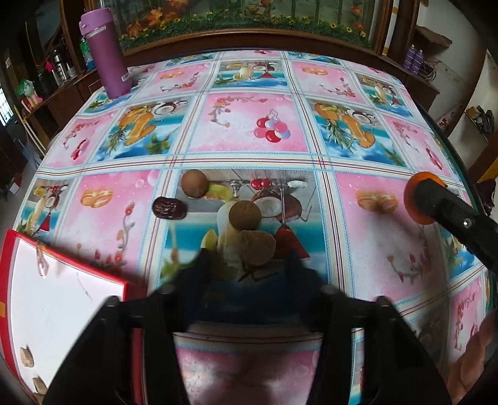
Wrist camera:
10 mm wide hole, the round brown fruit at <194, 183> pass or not No
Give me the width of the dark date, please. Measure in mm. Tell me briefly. 16 mm wide.
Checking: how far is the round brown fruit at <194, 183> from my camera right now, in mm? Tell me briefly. It's about 141 mm away.
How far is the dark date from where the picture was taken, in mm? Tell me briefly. That's 134 mm.
